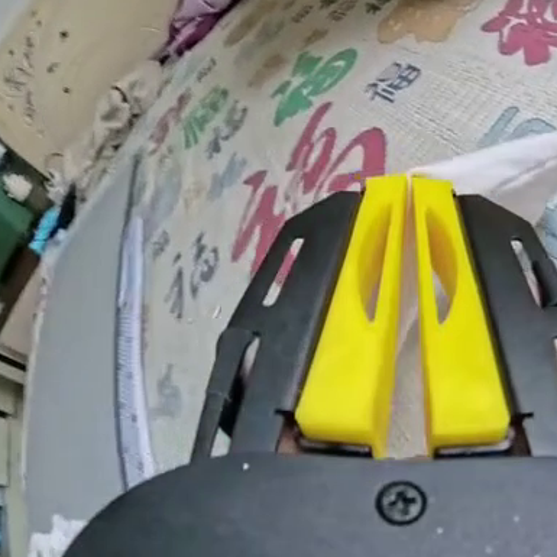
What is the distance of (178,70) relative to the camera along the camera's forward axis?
1.25m

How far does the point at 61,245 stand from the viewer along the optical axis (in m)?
1.31

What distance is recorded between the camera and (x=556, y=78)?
0.26 metres

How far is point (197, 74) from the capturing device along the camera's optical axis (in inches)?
41.96

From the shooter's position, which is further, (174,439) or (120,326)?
(120,326)

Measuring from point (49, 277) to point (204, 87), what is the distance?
30.60 inches

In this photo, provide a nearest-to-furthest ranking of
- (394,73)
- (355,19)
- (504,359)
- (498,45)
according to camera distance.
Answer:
(504,359), (498,45), (394,73), (355,19)

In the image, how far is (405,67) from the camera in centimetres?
42.0

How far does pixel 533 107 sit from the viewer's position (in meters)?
0.27

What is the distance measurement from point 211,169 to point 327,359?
25.44 inches

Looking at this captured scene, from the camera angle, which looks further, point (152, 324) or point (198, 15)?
point (198, 15)

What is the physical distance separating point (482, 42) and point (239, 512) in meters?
0.46

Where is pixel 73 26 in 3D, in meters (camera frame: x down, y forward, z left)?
(-0.954, 1.426, 0.934)

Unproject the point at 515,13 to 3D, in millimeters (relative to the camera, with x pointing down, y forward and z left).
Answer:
(-286, 324, -247)

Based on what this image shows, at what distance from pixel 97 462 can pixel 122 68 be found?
5.044 feet

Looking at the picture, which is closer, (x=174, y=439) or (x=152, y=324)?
(x=174, y=439)

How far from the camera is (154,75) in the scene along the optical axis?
133.3cm

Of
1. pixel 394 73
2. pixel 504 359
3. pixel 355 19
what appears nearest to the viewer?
pixel 504 359

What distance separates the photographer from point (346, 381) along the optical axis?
2.79 inches

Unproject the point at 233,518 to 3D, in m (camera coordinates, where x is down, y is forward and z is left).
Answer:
(0.033, 0.054, 0.008)

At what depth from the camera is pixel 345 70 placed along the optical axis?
1.708 ft

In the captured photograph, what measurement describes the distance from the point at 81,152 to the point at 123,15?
59.6cm

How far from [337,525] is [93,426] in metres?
0.65
